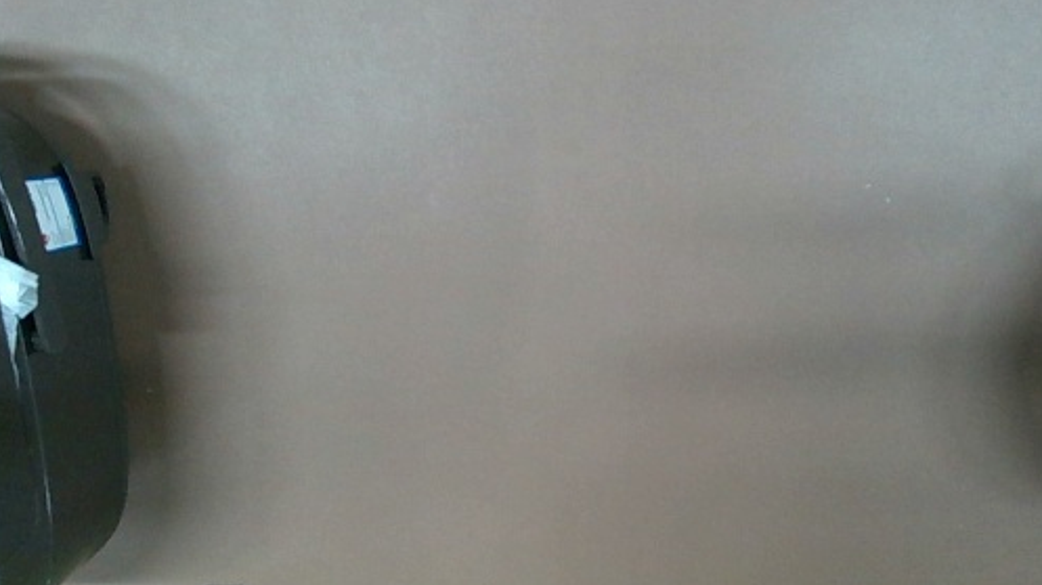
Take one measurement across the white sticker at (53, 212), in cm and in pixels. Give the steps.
Real size ≈ 4.4 cm
Endpoints: (44, 179), (64, 247)
Size in pixels = √((64 - 44)² + (247 - 179)²) = 71 px
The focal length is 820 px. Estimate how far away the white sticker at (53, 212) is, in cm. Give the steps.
Distance from the camera = focal length · real size / size in pixels = 820 · 4.4 / 71 = 50.8 cm
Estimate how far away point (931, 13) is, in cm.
55.1
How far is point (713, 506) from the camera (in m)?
0.633
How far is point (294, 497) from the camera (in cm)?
64.1
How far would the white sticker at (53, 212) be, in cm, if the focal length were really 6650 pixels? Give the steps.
Distance from the camera = focal length · real size / size in pixels = 6650 · 4.4 / 71 = 412.1 cm
